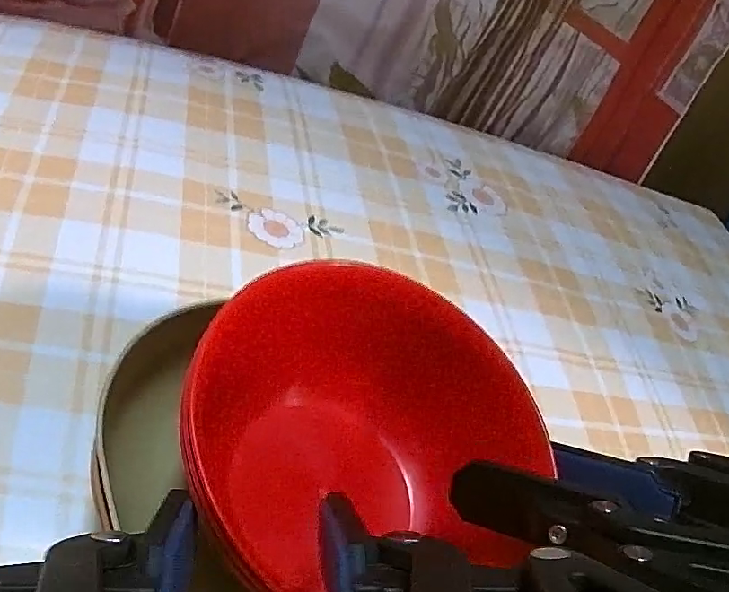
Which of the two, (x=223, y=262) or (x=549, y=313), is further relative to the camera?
(x=549, y=313)

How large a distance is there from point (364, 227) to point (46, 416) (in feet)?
0.662

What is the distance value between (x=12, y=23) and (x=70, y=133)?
0.150 metres

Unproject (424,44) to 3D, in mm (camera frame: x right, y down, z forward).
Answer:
(55, -212, 546)

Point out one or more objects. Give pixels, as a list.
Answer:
- olive-green plate [140,422]

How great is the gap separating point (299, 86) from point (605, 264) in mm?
245

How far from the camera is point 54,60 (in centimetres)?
36.6

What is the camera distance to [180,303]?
0.879 ft

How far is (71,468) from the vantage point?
0.199m

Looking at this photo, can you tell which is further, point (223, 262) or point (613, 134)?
point (613, 134)

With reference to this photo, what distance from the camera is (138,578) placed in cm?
9.1

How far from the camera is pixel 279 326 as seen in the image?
195 mm

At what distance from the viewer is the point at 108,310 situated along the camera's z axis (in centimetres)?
25.0

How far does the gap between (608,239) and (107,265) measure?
0.363 metres

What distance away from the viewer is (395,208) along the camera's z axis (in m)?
0.387

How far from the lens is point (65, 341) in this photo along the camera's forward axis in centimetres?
23.2

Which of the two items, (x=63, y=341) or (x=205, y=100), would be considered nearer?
(x=63, y=341)

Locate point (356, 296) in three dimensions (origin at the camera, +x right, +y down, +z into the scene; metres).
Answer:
(-0.002, 0.000, 0.208)
